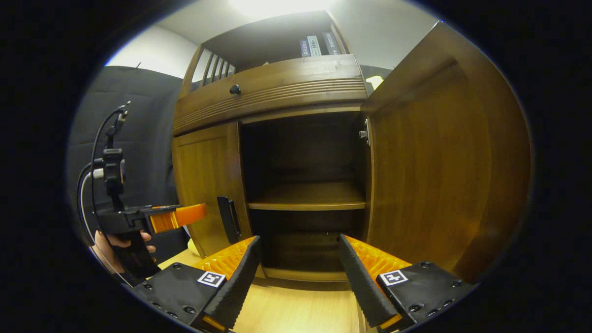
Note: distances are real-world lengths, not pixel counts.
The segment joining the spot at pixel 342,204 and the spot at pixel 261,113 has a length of twenty-eight centimetres.
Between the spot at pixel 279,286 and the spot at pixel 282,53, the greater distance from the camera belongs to the spot at pixel 282,53.
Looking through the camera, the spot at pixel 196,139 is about thirty-seven centimetres away.
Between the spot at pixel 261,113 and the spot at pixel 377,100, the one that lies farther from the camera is the spot at pixel 261,113.
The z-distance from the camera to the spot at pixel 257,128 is forty-two centimetres.
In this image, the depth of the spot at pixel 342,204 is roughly thirty-one centimetres.
